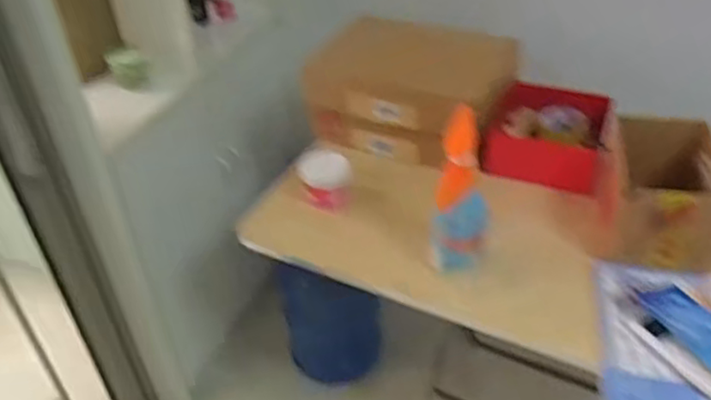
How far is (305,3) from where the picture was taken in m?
1.873

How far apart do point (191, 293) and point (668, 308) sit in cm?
107.7

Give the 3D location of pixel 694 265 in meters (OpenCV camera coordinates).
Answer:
(0.519, 0.101, 1.033)

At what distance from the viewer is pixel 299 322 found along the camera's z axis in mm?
1815

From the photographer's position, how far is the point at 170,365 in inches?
66.39

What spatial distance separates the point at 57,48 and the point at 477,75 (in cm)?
75.0

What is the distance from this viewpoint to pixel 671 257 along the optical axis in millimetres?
1051

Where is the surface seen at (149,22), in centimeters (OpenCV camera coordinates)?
(-44.8, -38.6, 147.1)

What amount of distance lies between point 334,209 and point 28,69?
0.581 metres

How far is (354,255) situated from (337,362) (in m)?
0.708

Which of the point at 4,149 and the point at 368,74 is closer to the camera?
the point at 4,149

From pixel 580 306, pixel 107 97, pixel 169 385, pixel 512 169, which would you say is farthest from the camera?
pixel 169 385

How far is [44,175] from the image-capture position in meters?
1.256

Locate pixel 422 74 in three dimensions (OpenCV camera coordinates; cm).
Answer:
(13.2, -24.7, 132.5)

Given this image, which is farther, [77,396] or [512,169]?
[77,396]

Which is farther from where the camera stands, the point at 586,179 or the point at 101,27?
the point at 101,27

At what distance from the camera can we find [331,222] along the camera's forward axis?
4.066 ft

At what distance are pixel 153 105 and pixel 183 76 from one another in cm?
9.9

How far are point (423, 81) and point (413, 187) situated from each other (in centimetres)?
23.2

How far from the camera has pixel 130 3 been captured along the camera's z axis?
144.6cm

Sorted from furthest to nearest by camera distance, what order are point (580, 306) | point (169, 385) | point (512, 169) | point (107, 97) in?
point (169, 385) > point (107, 97) > point (512, 169) > point (580, 306)

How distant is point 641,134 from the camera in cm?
111.9

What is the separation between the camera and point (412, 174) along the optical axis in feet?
4.072
